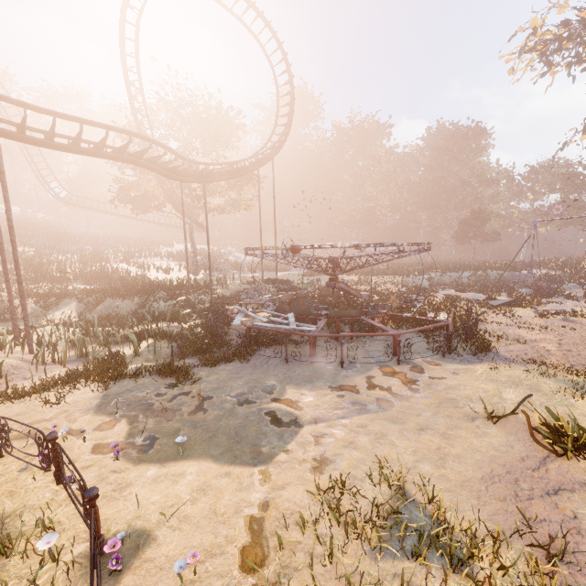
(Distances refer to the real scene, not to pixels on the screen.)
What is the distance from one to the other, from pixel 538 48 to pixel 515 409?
35.5 metres

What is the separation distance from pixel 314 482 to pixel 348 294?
1472cm

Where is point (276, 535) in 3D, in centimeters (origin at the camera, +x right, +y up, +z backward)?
(-24, -347, -420)

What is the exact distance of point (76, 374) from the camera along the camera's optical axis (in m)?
9.65

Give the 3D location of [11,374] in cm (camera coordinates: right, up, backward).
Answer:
(-962, -280, -1001)

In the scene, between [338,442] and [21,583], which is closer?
[21,583]

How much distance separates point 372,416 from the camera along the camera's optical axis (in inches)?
279

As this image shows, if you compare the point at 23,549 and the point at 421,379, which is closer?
the point at 23,549

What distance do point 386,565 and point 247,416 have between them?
4.27 metres

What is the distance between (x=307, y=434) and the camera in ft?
21.3

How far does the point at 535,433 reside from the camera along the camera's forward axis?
616cm

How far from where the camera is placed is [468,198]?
200ft

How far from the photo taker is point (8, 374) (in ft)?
32.7

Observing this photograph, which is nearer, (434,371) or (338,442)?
(338,442)

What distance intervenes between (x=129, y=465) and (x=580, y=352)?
46.5 ft

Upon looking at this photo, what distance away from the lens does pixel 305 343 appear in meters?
13.8

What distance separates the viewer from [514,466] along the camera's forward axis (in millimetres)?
5277

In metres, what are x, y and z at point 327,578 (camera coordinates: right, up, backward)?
(0.42, -3.53, -3.62)

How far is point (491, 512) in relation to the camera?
14.4 ft

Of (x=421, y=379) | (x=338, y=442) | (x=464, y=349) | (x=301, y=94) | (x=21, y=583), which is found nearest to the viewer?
(x=21, y=583)

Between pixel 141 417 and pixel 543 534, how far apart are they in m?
7.98

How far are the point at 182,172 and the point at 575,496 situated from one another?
820 inches

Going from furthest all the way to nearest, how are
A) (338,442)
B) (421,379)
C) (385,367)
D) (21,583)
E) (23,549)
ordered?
(385,367)
(421,379)
(338,442)
(23,549)
(21,583)
